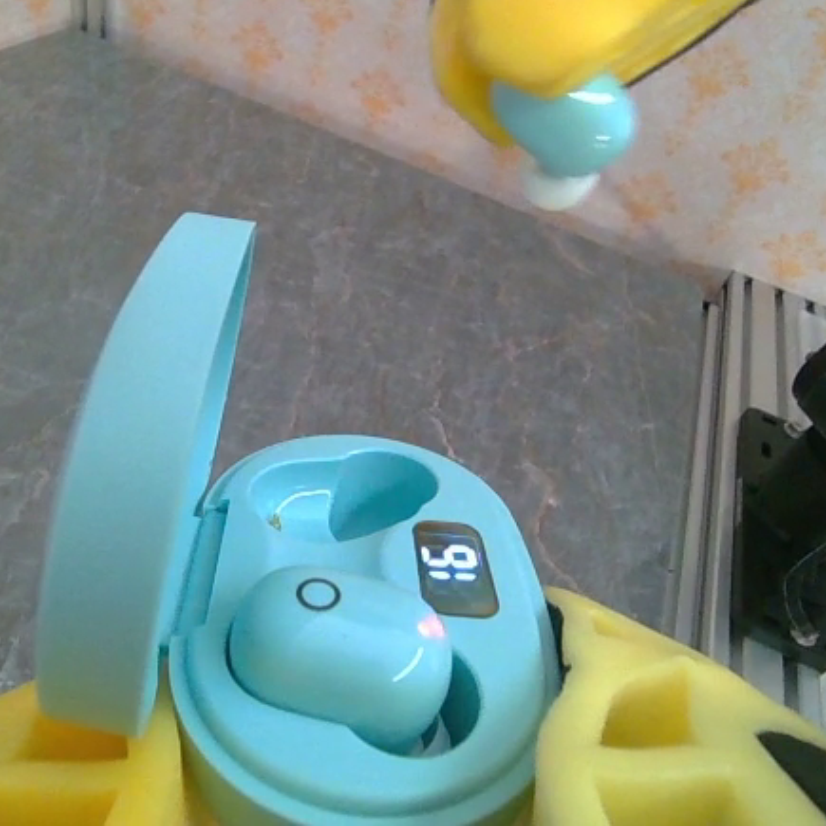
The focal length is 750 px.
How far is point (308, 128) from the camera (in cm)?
74.1
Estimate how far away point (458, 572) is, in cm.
8.3
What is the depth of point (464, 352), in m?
0.535
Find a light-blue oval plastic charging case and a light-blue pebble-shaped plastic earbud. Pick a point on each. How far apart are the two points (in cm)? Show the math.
Light-blue oval plastic charging case: pixel (319, 785), depth ≈ 5.9 cm
Light-blue pebble-shaped plastic earbud: pixel (340, 654), depth ≈ 6.4 cm
Offset in the image plane ≈ 0.9 cm
Depth offset = 6.4 − 5.9 = 0.5 cm
Straight-line distance = √(offset in the image plane² + depth offset²) = √(0.9² + 0.5²) = 1.0 cm
